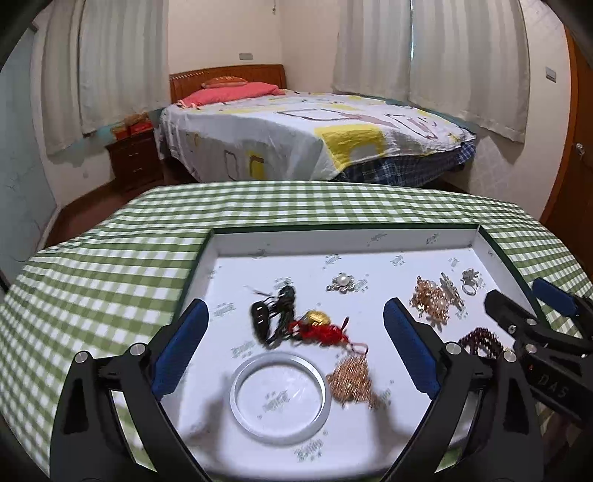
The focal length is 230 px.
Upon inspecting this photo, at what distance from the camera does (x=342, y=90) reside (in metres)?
1.75

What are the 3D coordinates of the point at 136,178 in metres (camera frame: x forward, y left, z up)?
(1.582, 1.399, 0.530)

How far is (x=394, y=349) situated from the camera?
153 millimetres

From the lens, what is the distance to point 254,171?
628 mm

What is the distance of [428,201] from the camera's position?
0.38 m

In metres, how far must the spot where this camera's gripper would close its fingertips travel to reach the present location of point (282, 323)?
0.05

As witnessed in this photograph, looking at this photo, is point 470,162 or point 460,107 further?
point 470,162

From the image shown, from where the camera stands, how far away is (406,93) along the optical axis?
1350mm

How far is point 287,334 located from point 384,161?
1.740ft

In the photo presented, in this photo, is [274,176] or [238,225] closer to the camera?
[238,225]

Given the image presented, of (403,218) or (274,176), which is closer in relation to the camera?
(403,218)

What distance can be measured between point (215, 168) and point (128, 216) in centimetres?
60.1

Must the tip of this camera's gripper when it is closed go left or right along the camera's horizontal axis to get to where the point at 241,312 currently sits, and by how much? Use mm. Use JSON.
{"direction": "left", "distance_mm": 47}

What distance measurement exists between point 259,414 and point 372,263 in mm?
177

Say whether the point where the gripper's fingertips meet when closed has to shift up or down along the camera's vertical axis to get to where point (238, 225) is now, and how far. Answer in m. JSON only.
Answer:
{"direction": "up", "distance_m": 0.055}

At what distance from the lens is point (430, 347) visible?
70 mm

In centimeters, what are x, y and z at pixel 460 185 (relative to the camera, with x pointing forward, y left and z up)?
(137.0, -123.4, 40.9)

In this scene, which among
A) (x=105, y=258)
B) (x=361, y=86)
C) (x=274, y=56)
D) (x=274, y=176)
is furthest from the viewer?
(x=274, y=56)

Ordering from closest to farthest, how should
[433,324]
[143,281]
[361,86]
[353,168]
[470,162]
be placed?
[433,324] → [143,281] → [353,168] → [470,162] → [361,86]

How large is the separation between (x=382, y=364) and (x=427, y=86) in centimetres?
179.3

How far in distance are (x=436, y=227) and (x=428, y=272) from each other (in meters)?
0.06

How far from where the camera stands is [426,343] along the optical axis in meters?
0.07

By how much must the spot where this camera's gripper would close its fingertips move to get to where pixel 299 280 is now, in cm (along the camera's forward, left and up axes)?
(8.3, -0.3, -0.4)

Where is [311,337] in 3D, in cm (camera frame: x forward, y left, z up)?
(16.2, -1.1, -7.3)

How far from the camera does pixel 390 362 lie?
0.14 meters

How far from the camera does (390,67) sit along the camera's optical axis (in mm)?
1271

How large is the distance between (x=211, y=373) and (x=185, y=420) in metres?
0.04
